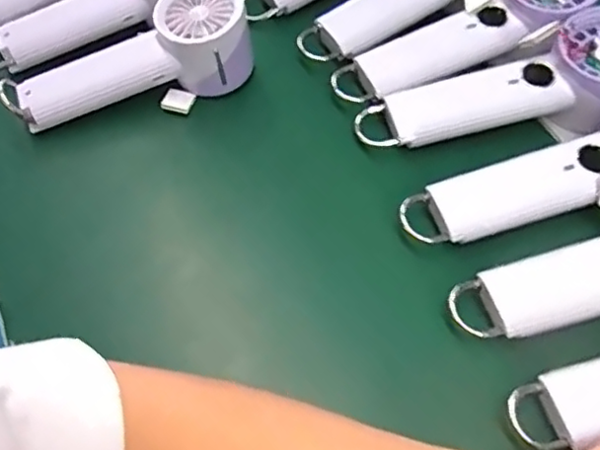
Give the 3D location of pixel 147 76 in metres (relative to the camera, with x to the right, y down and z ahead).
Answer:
(-0.111, -0.108, 0.430)

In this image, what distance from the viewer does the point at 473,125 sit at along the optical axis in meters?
0.437

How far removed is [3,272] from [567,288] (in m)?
0.357

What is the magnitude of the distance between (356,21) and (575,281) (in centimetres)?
23.5

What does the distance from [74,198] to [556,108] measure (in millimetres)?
341

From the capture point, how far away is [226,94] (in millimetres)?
451

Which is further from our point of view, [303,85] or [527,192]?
[303,85]

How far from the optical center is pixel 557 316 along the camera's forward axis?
14.94 inches

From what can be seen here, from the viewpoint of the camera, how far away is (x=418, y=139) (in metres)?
0.438

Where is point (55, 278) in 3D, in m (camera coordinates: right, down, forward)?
(-0.171, 0.037, 0.414)

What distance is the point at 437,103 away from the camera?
437mm

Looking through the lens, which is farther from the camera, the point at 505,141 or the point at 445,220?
the point at 505,141

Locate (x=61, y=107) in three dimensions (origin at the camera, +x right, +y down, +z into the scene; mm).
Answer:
(-171, -84, 418)

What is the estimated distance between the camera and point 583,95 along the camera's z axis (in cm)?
43.1

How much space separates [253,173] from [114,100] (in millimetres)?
114

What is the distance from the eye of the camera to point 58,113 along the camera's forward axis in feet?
1.374

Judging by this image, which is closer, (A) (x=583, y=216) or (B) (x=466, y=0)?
(A) (x=583, y=216)

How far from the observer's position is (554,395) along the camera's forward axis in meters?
0.358

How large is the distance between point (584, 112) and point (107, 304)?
13.69 inches

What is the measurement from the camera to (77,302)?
41.6 cm

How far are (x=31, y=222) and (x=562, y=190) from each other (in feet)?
1.156
